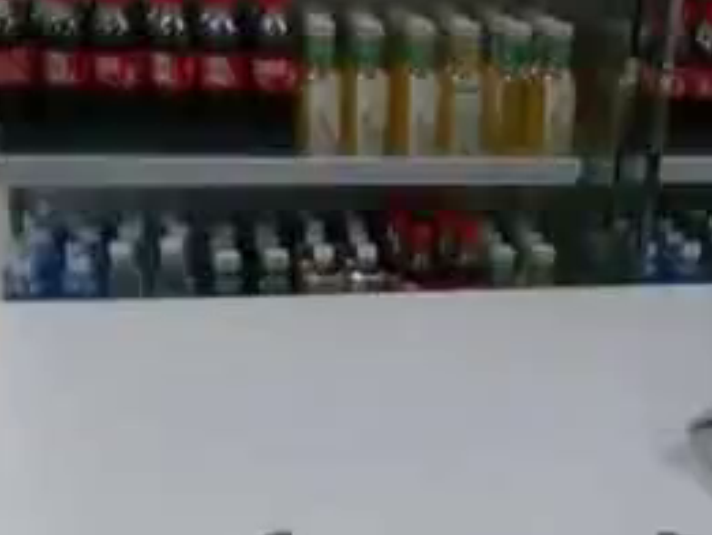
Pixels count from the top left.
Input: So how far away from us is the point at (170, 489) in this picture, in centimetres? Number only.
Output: 39.6
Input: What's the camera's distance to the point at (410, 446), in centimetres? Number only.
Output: 43.4
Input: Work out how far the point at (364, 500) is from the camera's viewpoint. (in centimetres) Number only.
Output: 38.7
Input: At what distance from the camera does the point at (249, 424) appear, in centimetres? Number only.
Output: 45.2
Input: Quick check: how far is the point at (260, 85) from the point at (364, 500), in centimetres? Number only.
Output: 100.6
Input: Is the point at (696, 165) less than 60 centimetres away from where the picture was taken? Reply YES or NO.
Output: NO
